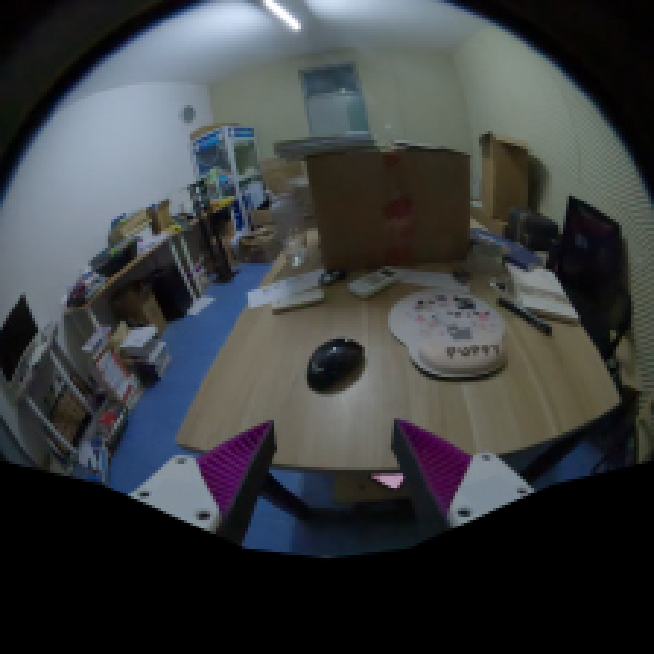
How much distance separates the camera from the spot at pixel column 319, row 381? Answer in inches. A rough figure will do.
Its depth is about 15 inches.
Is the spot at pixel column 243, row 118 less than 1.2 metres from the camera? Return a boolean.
false
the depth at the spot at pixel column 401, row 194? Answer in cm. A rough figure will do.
54 centimetres or so.
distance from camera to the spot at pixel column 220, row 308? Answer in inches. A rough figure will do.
I'd say 84 inches.
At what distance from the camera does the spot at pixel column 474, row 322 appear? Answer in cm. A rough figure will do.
Roughly 43 centimetres from the viewpoint.
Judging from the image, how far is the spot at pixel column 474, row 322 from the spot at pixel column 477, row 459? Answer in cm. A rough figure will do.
The distance is about 40 centimetres.
